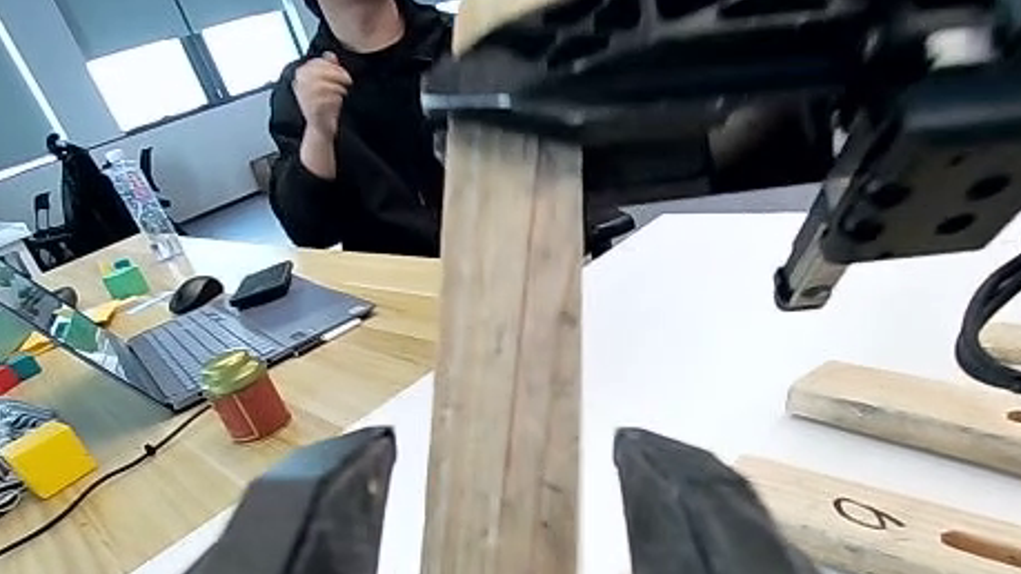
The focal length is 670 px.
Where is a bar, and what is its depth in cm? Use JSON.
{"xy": [501, 441], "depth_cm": 11.4}
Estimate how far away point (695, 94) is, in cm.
11.6
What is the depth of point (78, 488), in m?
0.587
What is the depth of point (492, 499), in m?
0.112
